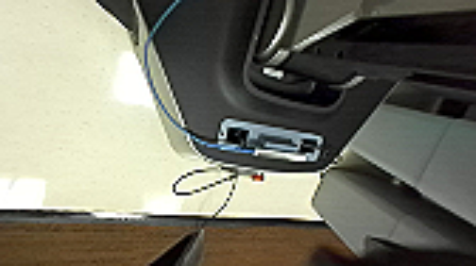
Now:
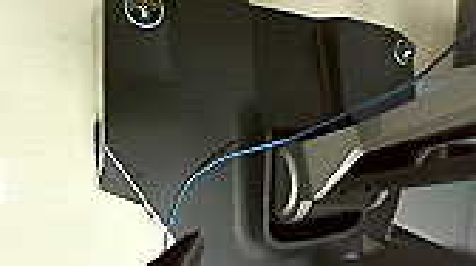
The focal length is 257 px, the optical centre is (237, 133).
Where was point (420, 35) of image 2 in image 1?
out of view
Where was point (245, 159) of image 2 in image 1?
out of view
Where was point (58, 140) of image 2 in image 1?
out of view
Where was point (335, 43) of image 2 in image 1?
out of view
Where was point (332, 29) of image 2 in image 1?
out of view
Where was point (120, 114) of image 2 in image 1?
out of view
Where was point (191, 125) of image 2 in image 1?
out of view
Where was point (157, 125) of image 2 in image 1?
out of view
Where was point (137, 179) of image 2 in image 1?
out of view
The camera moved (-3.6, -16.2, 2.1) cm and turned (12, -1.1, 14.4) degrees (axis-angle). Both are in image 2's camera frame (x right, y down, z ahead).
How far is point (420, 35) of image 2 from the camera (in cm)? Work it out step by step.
In image 1: out of view, so can't triangulate
Depth ≈ 101.2 cm
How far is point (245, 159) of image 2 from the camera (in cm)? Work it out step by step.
In image 1: out of view, so can't triangulate
Depth ≈ 38.9 cm
